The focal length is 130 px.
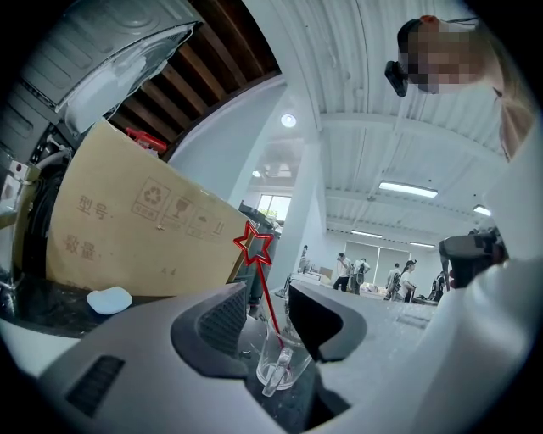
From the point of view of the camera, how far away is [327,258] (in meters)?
5.402

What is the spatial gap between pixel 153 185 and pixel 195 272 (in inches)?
9.57

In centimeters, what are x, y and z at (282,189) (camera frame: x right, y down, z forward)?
(50.9, -122.2, 524.5)

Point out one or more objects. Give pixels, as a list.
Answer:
- star stick (264, 289)
- glass cup (280, 366)

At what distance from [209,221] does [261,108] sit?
3.922 ft

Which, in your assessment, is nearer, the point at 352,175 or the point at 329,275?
the point at 352,175

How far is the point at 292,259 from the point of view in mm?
1257

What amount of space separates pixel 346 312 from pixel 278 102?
4.515 ft

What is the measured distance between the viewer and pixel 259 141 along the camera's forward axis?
31.01 inches

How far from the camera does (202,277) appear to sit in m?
0.330

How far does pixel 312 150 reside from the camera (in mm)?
1627

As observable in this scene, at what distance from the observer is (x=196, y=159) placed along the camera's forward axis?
105.8 centimetres

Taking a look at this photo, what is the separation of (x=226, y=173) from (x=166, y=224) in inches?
24.00

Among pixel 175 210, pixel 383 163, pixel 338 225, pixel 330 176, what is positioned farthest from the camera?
pixel 338 225

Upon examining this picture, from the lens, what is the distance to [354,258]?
525.9 cm

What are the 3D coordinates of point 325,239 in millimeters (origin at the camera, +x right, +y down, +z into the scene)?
(2557, 979, 5686)

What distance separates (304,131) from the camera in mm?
1538

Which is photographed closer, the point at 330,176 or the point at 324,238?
the point at 330,176
